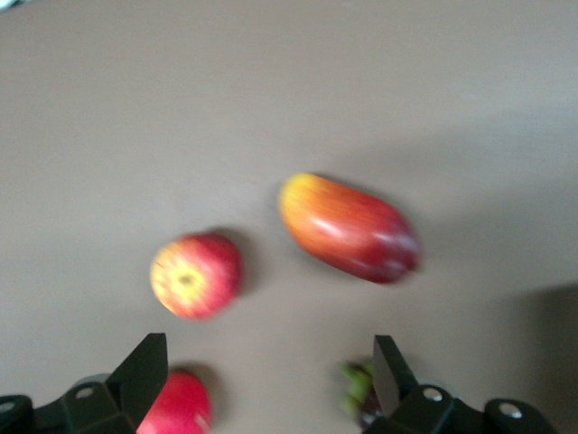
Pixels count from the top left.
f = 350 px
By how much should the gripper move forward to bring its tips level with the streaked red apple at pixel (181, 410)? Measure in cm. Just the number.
12.2

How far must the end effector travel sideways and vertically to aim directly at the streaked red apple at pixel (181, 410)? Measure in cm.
left by 8.4, down by 11.1

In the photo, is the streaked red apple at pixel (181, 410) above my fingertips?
no

